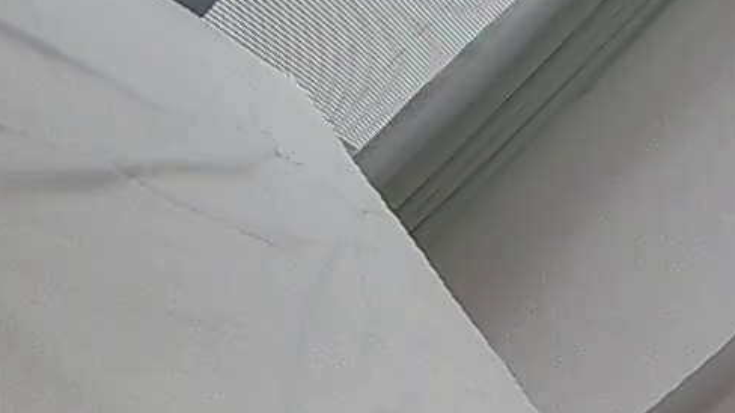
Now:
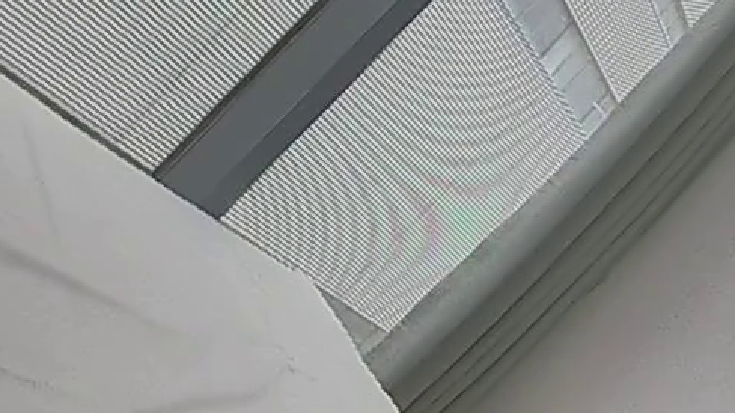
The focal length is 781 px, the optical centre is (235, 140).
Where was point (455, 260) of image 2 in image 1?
[439, 68]
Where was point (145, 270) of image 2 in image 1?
[123, 53]
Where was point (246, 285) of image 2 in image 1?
[229, 76]
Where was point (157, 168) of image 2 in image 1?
out of view
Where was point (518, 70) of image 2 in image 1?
out of view
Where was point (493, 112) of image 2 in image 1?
out of view
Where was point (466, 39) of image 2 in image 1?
out of view
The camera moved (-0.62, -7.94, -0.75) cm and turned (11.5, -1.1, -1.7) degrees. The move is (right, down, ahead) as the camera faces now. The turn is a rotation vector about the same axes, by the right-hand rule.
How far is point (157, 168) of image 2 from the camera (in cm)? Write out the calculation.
Same point in image 1: out of view, so can't triangulate
Depth ≈ 156.6 cm
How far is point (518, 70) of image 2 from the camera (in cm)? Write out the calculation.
Same point in image 1: out of view, so can't triangulate
Depth ≈ 170.8 cm
